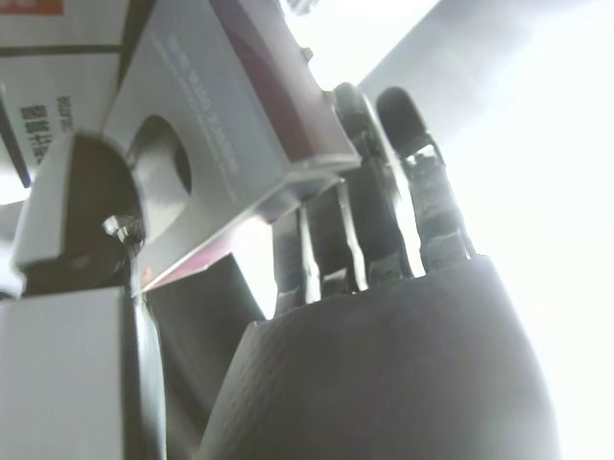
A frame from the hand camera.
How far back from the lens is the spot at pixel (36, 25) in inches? 3.2 inches
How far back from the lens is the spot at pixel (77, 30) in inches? 3.4 inches
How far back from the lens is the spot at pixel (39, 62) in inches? 3.6 inches
